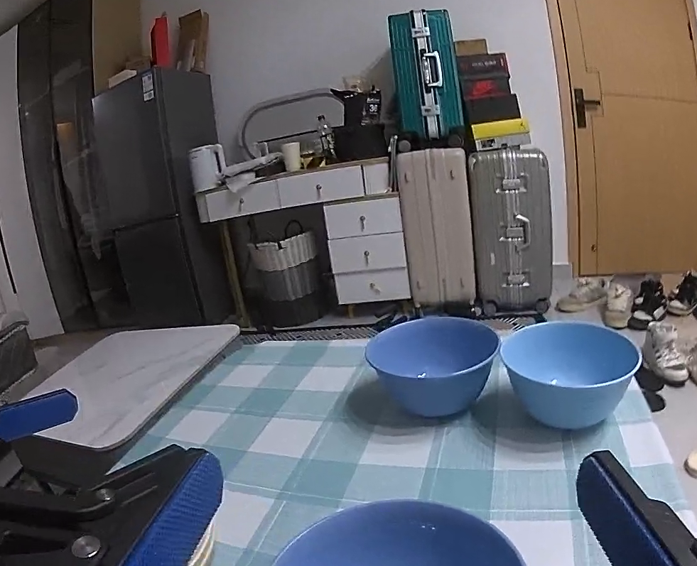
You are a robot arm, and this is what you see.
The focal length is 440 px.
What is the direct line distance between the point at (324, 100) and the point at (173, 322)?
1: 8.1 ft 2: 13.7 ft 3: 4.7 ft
3
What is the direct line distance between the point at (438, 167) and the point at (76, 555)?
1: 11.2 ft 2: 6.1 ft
2
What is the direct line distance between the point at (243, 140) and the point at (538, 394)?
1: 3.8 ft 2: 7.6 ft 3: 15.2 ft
2
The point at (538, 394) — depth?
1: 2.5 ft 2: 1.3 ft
2
